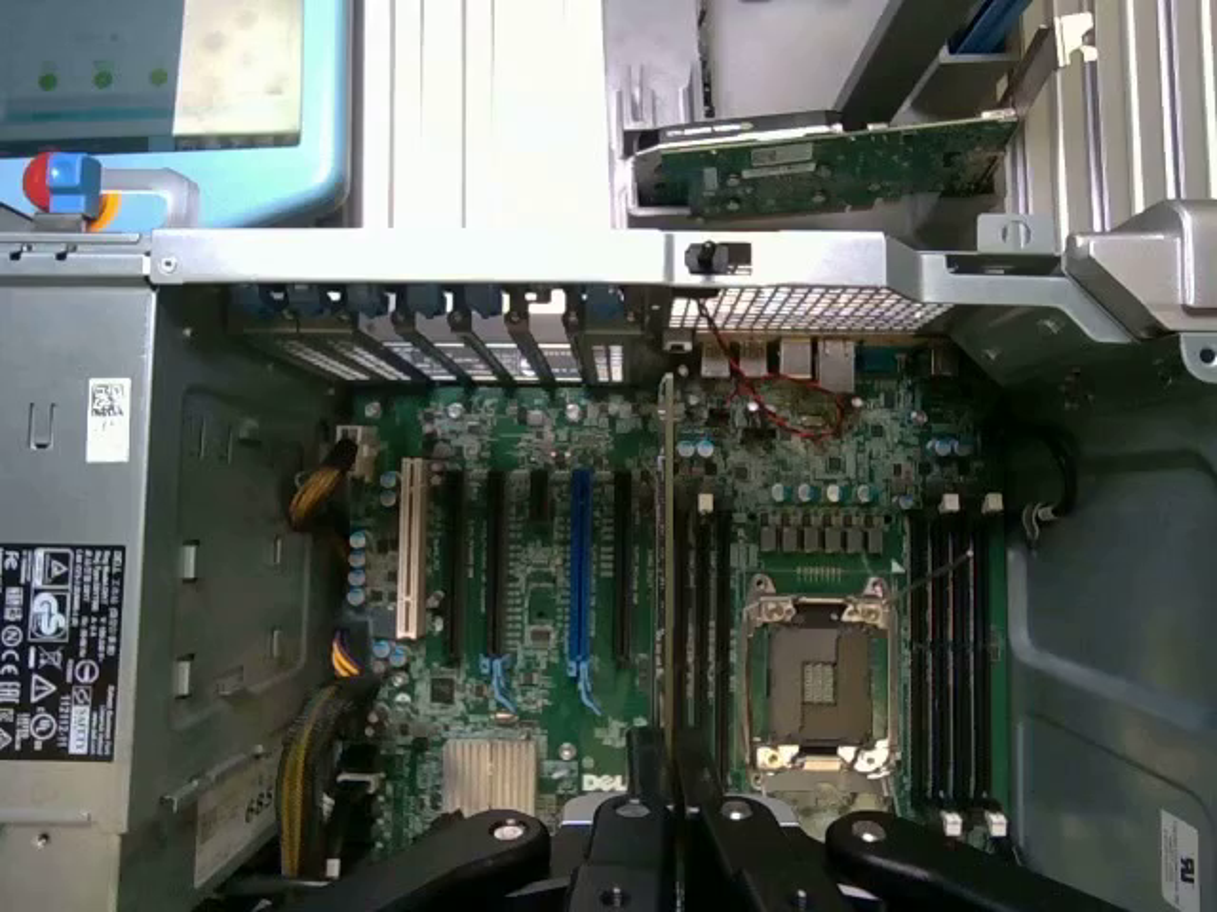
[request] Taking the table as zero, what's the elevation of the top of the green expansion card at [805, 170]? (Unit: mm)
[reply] 88
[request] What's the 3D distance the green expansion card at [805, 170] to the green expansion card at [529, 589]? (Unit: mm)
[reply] 235
